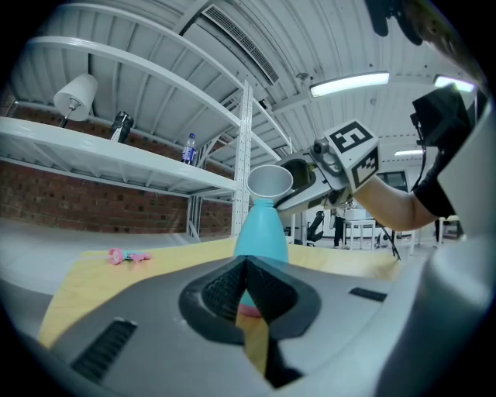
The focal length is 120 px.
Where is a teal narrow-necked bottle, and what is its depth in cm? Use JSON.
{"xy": [262, 237], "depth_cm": 13.1}
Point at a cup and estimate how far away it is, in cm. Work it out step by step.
Pixel: (269, 181)
Edges: (247, 179), (291, 187)
Apparent span = √((291 − 247)² + (187 − 179)²) = 45 px
Actual span ≈ 7.4 cm
Distance from the camera = focal length × actual span / apparent span = 120 × 7.4 / 45 = 19.7 cm
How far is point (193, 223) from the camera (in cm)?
98.5
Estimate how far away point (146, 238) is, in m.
0.595
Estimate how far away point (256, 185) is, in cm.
20.8
